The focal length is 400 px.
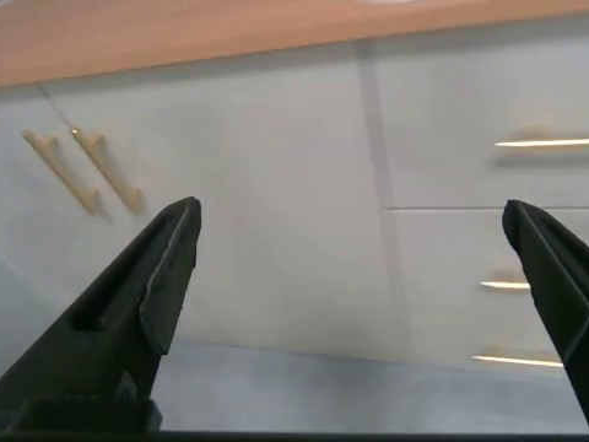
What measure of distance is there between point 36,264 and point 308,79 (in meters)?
0.709

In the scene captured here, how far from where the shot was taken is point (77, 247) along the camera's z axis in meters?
0.736

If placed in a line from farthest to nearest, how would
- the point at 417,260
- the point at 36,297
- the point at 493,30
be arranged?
1. the point at 36,297
2. the point at 417,260
3. the point at 493,30

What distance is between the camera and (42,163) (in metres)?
0.589

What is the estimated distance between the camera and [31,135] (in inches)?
21.64

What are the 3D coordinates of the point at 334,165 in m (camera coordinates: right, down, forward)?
(0.047, -0.065, 0.466)

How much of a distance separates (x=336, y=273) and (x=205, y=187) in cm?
23.3

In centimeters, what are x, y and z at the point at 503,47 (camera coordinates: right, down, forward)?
(18.1, -15.0, 33.1)

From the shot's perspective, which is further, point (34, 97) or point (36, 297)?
point (36, 297)

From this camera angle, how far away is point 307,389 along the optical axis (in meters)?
0.922

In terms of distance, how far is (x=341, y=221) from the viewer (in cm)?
53.0

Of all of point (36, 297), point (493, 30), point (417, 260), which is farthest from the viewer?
point (36, 297)

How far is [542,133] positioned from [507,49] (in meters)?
0.099

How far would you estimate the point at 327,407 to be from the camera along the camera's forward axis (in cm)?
88.5

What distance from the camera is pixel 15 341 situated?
0.883 m

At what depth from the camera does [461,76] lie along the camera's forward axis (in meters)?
0.358

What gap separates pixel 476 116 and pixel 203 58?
27.7 cm

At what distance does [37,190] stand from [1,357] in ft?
1.463

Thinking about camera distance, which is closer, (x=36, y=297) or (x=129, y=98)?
(x=129, y=98)

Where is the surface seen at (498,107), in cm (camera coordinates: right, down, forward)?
(19.7, -11.0, 37.1)

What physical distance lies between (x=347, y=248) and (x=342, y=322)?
0.205 m

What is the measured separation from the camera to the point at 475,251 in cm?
51.2

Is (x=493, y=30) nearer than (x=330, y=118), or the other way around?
(x=493, y=30)
